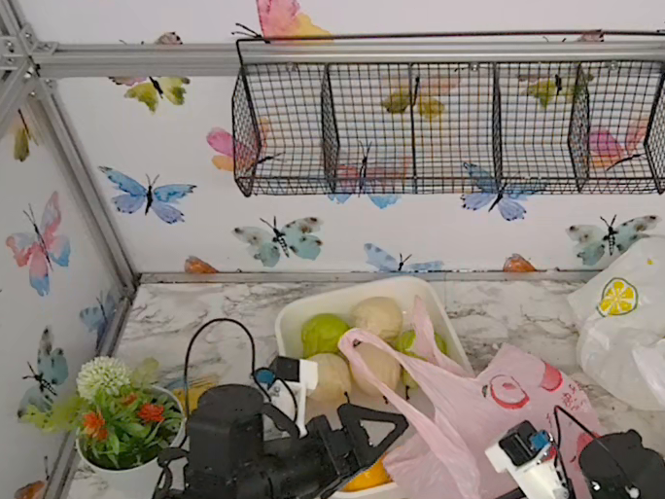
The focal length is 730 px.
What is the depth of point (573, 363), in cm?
110.3
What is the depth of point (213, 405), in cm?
63.7
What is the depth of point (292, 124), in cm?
100.9
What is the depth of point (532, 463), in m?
0.682
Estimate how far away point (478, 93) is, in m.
0.971
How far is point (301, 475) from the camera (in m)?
0.704
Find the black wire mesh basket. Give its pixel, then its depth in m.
(601, 112), 0.995 m
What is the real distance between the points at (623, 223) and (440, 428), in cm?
60.0
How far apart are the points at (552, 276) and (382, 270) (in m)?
0.293
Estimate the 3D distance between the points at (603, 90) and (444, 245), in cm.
37.4
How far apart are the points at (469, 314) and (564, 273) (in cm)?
20.1
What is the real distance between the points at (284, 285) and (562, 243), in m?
0.470
